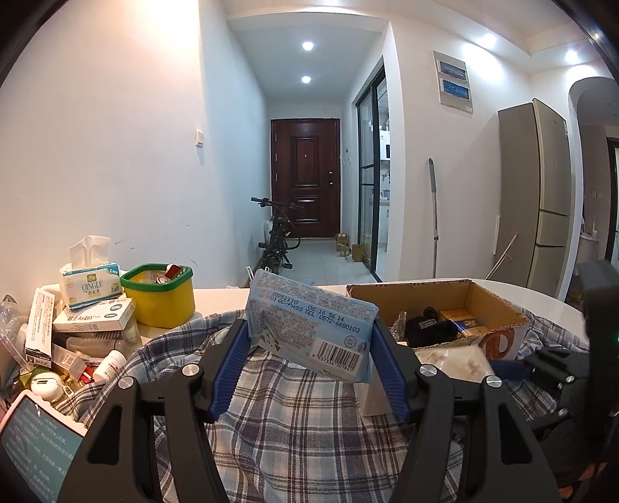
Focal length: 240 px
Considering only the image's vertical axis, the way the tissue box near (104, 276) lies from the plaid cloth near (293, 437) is up.
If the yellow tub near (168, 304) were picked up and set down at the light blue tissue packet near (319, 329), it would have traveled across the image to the right.
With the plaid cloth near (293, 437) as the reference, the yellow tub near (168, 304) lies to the left in the picture.
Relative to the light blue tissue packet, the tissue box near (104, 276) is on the left in the image.
